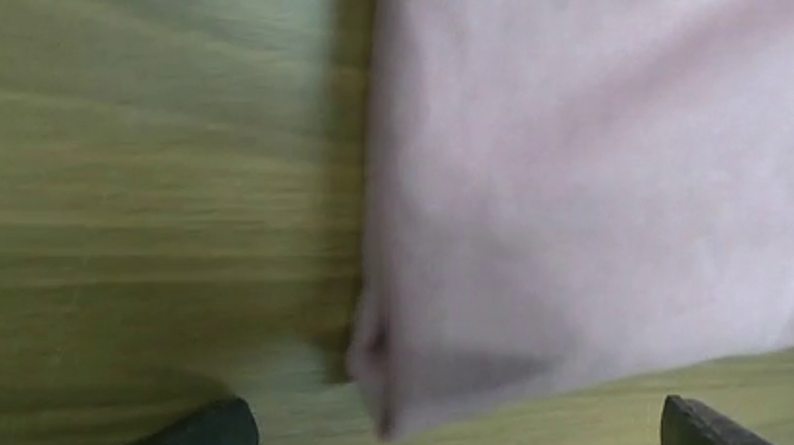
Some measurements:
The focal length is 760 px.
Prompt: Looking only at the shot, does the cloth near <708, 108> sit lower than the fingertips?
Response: No

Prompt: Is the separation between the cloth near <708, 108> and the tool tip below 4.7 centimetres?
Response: No

